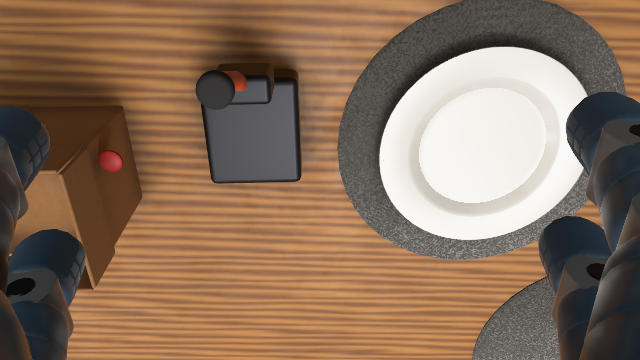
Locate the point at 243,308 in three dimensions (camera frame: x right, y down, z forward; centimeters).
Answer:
(-11.6, 19.4, 74.9)

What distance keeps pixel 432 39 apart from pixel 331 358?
0.522m

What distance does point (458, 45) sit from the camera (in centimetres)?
56.1

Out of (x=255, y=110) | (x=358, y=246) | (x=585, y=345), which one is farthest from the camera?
(x=358, y=246)

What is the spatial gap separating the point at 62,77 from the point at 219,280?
0.340m

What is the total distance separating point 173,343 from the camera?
2.564 ft

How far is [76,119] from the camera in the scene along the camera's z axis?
0.550 metres

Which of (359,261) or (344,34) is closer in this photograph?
(344,34)

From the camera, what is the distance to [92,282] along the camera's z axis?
1.616 feet

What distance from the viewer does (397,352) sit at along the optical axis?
0.801m

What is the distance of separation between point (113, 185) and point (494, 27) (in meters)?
0.461

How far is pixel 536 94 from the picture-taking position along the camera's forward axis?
1.897 feet

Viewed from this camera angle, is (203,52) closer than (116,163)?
No

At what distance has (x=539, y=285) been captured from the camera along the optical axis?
73.3cm

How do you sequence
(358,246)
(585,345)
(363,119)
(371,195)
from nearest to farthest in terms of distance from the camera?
(585,345) → (363,119) → (371,195) → (358,246)

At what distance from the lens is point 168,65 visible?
57.1 centimetres

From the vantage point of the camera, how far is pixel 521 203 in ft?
2.119

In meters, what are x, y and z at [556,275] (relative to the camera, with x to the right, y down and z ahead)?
(0.062, 0.025, 0.129)

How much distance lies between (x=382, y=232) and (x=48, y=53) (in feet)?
1.524

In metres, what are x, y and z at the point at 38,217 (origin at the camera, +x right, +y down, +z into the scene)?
(-0.298, 0.040, 0.525)

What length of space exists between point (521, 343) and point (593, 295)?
2.498ft

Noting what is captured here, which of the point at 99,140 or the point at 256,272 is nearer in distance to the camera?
the point at 99,140

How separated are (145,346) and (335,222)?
376 mm
